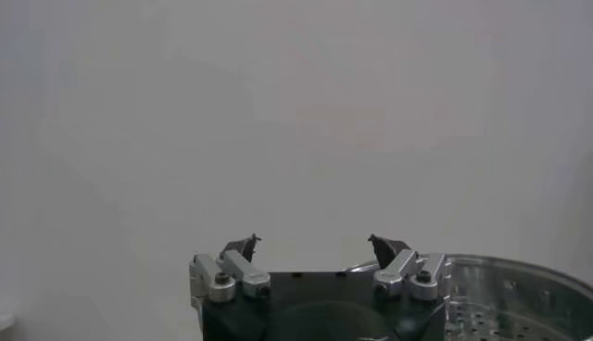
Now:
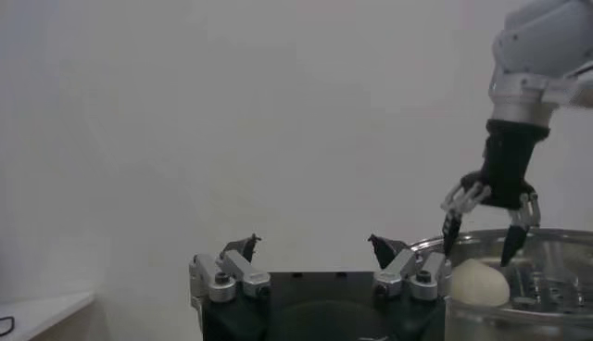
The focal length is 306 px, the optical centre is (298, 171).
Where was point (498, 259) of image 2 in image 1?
hidden
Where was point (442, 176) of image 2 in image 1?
[387, 198]
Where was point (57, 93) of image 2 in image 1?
out of view
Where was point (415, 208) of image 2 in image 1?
[360, 229]
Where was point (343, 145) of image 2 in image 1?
[291, 165]
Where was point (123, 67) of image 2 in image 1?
[63, 73]
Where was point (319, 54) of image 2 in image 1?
[269, 73]
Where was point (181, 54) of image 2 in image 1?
[126, 64]
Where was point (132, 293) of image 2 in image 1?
[61, 314]
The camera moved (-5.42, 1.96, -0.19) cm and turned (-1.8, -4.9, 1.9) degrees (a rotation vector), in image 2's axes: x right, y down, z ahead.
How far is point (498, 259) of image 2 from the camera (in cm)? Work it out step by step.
In image 1: hidden, so can't triangulate
Depth by eye ~ 45.5 cm
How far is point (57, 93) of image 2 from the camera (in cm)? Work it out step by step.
In image 1: out of view, so can't triangulate
Depth by eye ~ 62.6 cm
